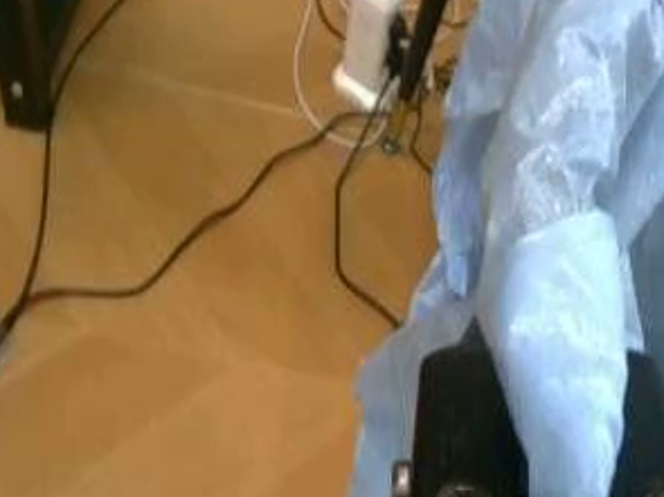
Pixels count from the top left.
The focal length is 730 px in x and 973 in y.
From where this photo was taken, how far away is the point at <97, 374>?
99.5 centimetres.
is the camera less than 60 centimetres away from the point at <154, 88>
No.
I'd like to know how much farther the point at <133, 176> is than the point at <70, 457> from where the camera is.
23.8 centimetres.
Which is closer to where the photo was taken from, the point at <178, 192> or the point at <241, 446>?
The point at <241, 446>.
